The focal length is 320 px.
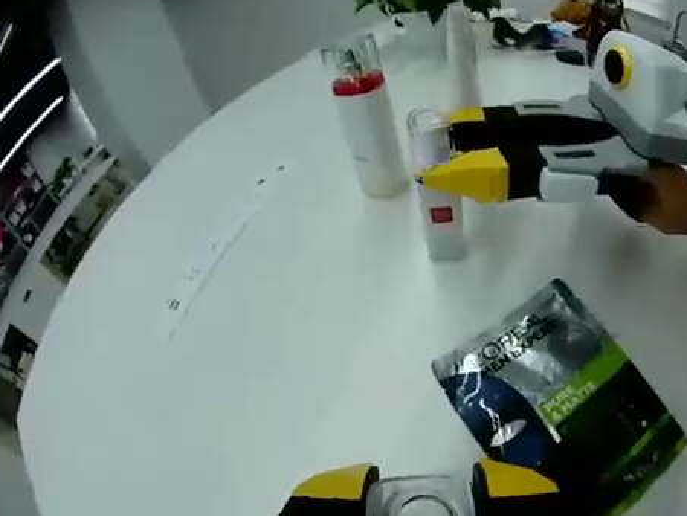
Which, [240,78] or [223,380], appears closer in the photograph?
[223,380]

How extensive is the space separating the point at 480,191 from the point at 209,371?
0.848ft

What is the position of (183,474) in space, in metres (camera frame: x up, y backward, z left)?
(-0.168, -0.207, 0.149)

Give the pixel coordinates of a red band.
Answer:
(359, 84)

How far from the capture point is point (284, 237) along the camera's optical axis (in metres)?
0.343

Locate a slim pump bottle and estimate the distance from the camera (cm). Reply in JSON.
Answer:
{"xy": [438, 200], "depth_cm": 21.5}

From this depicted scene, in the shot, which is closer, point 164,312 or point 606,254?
point 606,254

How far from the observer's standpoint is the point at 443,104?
0.458 meters

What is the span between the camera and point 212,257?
370 millimetres

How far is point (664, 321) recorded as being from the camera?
0.504ft

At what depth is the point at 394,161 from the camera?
305 mm

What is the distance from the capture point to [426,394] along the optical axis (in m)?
0.190

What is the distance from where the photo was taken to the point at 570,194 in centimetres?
14.2

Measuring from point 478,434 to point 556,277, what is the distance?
136 mm

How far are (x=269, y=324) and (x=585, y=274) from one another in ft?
0.878

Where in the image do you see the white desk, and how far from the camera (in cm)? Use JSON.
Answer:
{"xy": [219, 391], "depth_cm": 24.7}

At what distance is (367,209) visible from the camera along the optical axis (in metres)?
0.328

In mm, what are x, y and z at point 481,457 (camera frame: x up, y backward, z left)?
(-116, -151, -78)

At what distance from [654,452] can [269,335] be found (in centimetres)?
30.6

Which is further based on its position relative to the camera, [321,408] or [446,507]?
[321,408]
